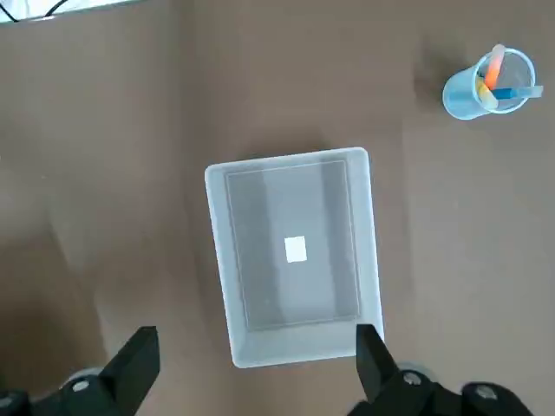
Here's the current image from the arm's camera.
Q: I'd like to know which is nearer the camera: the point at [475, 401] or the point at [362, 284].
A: point at [475, 401]
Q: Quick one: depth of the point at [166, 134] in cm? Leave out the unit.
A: 58.1
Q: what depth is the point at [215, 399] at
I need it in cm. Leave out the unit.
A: 64.0
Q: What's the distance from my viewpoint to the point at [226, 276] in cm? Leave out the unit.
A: 53.3
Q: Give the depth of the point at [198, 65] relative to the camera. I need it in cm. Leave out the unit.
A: 56.6
